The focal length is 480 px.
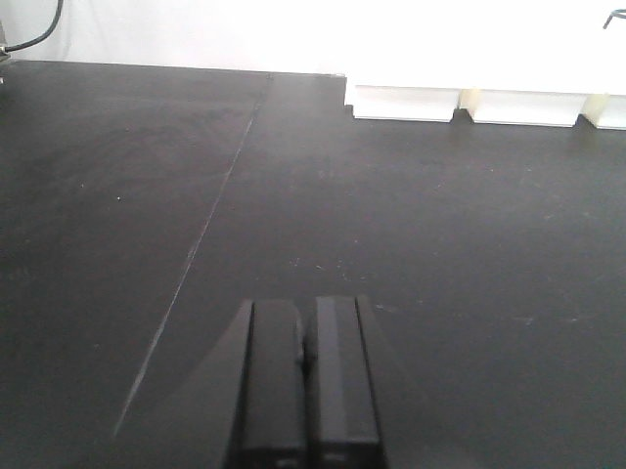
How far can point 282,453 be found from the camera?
0.232ft

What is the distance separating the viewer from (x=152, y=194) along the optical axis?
1.523 ft

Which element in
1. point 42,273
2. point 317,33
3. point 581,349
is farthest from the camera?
point 317,33

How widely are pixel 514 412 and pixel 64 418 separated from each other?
0.25 metres

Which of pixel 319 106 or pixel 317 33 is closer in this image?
pixel 319 106

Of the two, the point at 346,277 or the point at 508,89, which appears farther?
the point at 508,89

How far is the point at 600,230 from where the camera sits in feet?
1.42

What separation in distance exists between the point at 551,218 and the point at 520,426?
239mm

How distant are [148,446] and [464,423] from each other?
24.2 cm

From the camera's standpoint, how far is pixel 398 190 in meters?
0.48

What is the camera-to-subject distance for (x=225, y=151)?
1.807 feet

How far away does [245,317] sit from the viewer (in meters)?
0.10

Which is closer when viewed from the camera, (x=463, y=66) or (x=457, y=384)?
(x=457, y=384)

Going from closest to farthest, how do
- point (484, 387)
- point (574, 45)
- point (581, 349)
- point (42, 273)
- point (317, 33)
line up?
point (484, 387) < point (581, 349) < point (42, 273) < point (574, 45) < point (317, 33)

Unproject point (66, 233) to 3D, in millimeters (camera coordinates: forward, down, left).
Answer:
(408, 16, 200)

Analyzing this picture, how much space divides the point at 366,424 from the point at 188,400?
28mm

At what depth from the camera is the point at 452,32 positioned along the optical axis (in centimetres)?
73.9

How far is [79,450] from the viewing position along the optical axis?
9.72 inches

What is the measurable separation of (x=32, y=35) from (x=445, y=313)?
2.727ft

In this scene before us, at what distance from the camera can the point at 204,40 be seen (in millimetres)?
811

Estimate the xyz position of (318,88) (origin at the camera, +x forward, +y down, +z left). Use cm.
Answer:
(74.5, -19.3, -2.2)

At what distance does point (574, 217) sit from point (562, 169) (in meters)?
0.10

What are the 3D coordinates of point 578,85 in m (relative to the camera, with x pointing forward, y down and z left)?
(0.583, -0.154, -0.328)
